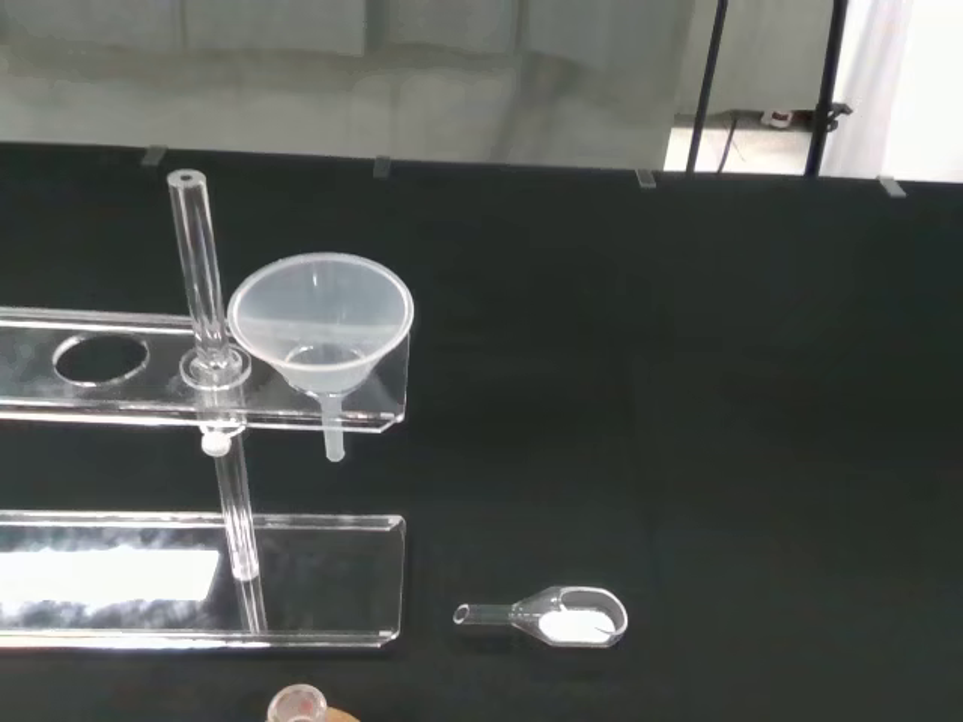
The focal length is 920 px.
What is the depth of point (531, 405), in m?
0.732
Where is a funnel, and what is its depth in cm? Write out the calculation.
Pixel: (319, 324)
Opposite edges: (283, 376), (403, 283)
Apparent span = √((403 - 283)² + (376 - 283)²) = 152 px
Real span ≈ 7.7 cm
Distance = focal length × real span / apparent span = 920 × 7.7 / 152 = 46.6 cm
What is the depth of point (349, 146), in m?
1.225
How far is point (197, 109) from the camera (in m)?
1.179
